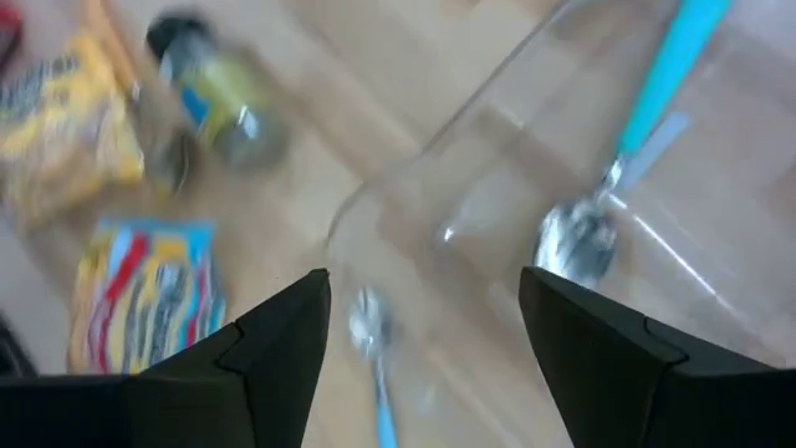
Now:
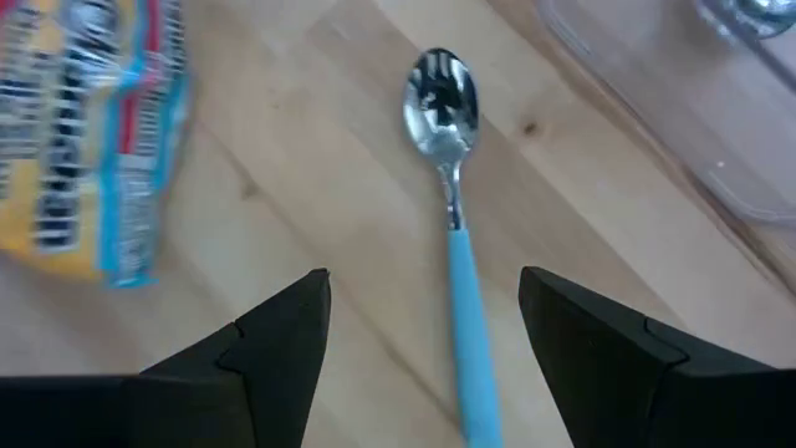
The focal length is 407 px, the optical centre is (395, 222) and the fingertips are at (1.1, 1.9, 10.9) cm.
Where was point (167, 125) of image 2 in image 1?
[212, 326]
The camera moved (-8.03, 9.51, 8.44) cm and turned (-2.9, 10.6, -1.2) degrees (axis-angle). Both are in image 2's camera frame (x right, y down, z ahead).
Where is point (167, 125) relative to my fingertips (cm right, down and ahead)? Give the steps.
In image 1: (212, 326)
Lens distortion: small
Corrected for the turn = (212, 326) rotated by (2.9, -10.6, 1.2) degrees = (113, 309)
Disparity in y = 309 − 125 = 184 px
Pixels from centre = 309 − 222 = 87 px
Depth = (focal length × move down − pixels from centre × move ahead) ÷ disparity = (407 × 9.51 − 87 × 8.44) ÷ 184 = (3870.57 − 734.28) ÷ 184 = 3136.29 ÷ 184 = 17.0 cm
Right of the camera = (x − centre x) × depth ÷ focal length = (167 − 395) × 17.0 ÷ 407 = -9.5 cm
Down from the camera = (y − centre y) × depth ÷ focal length = (125 − 222) × 17.0 ÷ 407 = -4.1 cm
From the fingertips = (right, down, depth) − fingertips = (-9.5, -4.1, 17.0) − (1.1, 1.9, 10.9) = (-10.6, -6.0, 6.1) cm
Between the fingers? no
